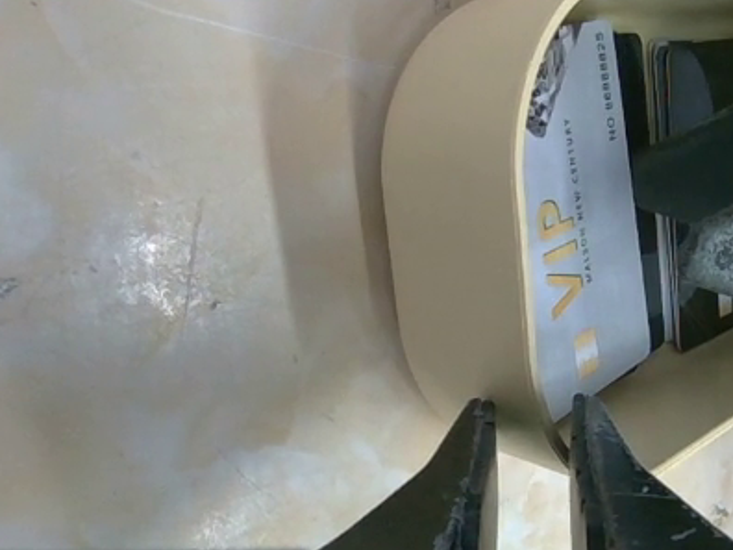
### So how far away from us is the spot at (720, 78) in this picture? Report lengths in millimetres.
Looks like 212 mm.

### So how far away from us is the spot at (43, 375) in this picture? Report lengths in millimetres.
Looks like 132 mm.

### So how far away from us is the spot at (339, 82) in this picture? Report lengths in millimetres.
Looks like 159 mm.

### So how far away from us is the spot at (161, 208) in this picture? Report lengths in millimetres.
Looks like 141 mm.

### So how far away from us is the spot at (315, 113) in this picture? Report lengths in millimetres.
Looks like 156 mm.

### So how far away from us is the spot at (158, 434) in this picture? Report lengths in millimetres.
Looks like 143 mm.

